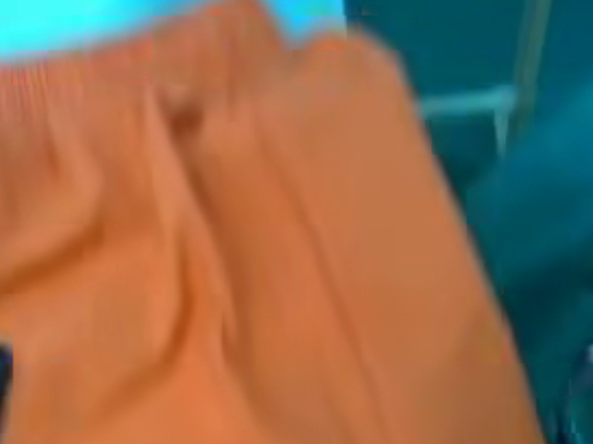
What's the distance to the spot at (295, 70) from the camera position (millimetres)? The depth is 304 millimetres.
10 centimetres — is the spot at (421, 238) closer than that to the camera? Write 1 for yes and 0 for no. 0
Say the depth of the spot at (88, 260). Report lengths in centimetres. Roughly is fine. 27 centimetres or so.
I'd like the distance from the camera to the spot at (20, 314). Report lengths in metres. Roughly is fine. Roughly 0.26 metres.
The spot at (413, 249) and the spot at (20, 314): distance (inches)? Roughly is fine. 5 inches
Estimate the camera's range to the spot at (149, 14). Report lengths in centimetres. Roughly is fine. I'd say 35 centimetres.
